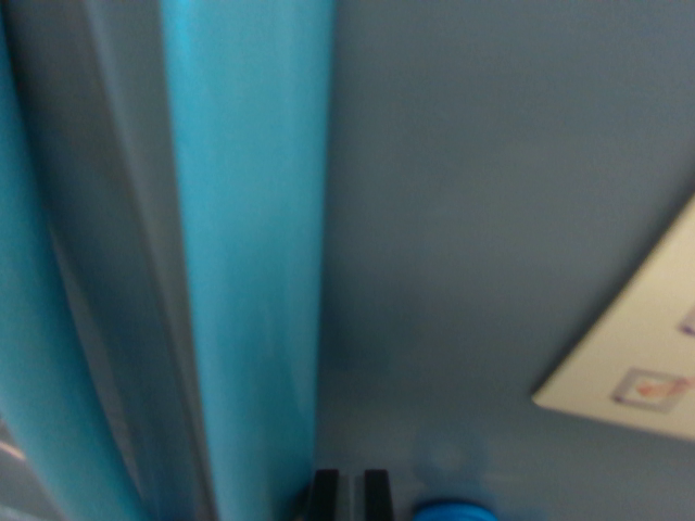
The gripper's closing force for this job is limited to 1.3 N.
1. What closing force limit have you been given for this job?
1.3 N
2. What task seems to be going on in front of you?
Unclear, possibly approaching something to grasp
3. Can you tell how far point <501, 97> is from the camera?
About 12 cm from the camera.
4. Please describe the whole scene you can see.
Two smooth, bright blue upright shapes fill much of the left side, next to a plain grey-blue surface. A cream-coloured panel or card with small square pictures or markings pokes in from the right. Two dark gripper tips show at the bottom, with a rounded bright blue object just to the right of them.
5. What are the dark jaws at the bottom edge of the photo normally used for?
They are normally used for gripping and holding things.
